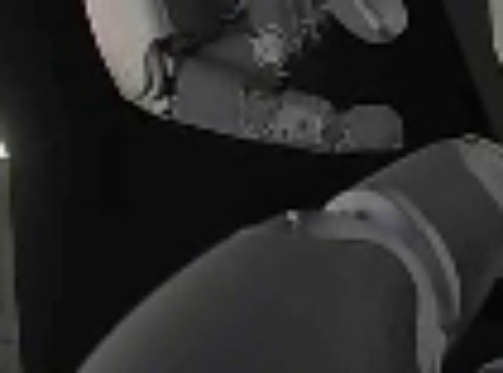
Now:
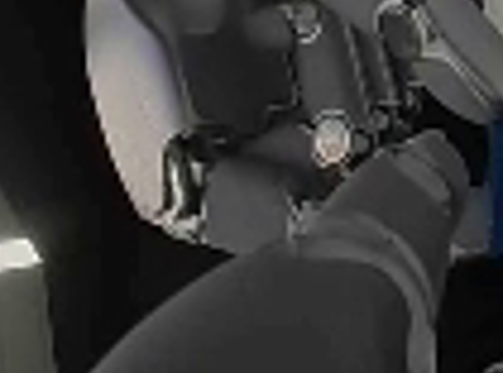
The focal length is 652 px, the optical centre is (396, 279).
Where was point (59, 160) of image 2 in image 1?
[32, 60]
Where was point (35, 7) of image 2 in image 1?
out of view
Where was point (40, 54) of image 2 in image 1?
out of view
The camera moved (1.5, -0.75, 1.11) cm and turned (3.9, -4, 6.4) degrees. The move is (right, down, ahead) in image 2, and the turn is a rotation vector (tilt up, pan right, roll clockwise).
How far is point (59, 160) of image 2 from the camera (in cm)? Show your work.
In image 1: (32, 60)
Lens distortion: too large to triangulate
Estimated depth: about 144.9 cm
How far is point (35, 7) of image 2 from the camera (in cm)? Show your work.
In image 1: out of view, so can't triangulate
Estimated depth: about 129.8 cm
